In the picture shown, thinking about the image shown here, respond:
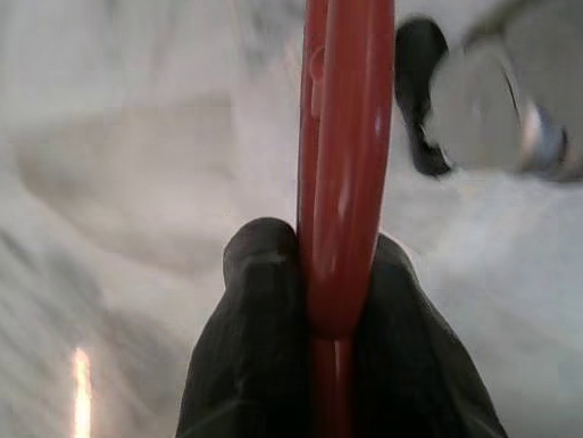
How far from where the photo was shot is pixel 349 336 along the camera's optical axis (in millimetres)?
67

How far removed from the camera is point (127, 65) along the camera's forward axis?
0.591m

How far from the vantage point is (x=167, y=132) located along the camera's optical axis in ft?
1.990

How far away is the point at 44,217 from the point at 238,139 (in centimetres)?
33.0

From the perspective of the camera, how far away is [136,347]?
2.361ft

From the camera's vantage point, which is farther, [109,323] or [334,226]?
[109,323]

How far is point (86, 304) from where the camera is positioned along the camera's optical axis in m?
0.705

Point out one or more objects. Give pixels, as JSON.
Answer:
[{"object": "glossy red hanger", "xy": [341, 154]}]

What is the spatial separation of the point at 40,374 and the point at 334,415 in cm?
86.7

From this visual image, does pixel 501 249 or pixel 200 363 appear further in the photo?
pixel 501 249

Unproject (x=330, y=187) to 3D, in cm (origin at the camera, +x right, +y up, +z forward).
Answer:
(0.5, 0.4, 6.2)

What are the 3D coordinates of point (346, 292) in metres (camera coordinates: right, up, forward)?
(0.008, -0.010, 0.064)

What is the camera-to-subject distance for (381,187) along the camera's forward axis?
62 millimetres

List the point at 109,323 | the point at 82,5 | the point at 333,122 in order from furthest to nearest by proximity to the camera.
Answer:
the point at 109,323 > the point at 82,5 > the point at 333,122

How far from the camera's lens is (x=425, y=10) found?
0.536 m

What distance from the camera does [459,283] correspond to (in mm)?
629

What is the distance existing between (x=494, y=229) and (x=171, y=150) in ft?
1.436

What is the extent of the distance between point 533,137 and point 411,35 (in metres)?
0.354
